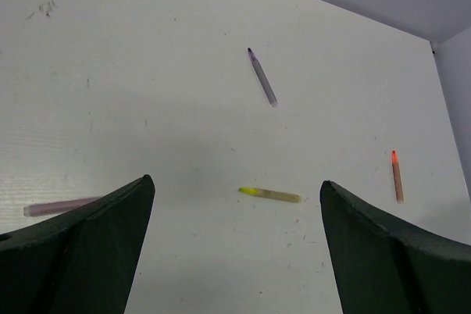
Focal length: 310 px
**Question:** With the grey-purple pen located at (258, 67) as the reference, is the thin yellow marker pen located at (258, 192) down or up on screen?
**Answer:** down

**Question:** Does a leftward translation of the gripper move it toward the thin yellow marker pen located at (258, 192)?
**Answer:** no

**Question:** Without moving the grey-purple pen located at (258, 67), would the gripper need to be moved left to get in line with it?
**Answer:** no

